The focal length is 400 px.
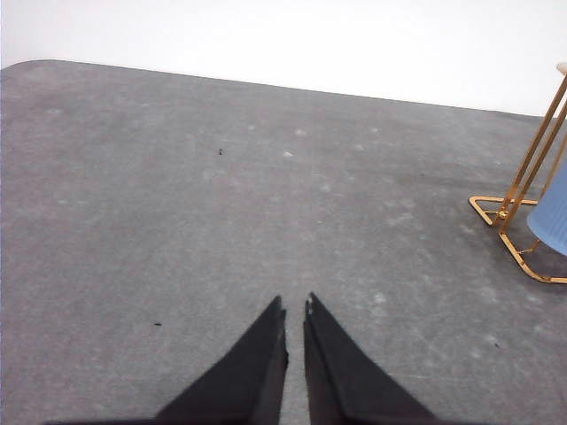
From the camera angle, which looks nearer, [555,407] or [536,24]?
[555,407]

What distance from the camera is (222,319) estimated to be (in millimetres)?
258

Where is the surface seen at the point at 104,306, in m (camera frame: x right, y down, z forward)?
(-0.120, 0.060, 0.255)

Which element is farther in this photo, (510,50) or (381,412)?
(510,50)

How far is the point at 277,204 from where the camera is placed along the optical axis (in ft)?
1.256

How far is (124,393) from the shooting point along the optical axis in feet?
0.688

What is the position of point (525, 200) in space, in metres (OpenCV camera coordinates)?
(0.252, -0.013, 0.443)

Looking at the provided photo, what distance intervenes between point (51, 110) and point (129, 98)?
10.1 centimetres

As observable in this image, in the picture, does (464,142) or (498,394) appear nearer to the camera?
(498,394)

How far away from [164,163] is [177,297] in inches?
7.69

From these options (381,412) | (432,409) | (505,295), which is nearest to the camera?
(381,412)

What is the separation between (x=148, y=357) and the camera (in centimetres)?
23.0

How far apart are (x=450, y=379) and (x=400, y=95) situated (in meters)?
0.565

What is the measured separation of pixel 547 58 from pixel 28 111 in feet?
2.552

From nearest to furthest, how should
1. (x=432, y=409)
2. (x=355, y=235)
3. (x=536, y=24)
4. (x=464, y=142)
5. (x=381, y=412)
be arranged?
(x=381, y=412)
(x=432, y=409)
(x=355, y=235)
(x=464, y=142)
(x=536, y=24)

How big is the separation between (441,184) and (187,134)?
30.7cm

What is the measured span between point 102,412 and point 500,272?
304 mm

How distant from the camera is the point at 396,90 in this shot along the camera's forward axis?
0.705 meters

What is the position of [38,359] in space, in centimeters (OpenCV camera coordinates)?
(-14.0, 8.0, 22.0)

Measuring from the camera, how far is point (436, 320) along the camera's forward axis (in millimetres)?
282

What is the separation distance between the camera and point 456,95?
711 mm

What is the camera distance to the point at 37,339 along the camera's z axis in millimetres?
230

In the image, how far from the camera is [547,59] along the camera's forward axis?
676mm
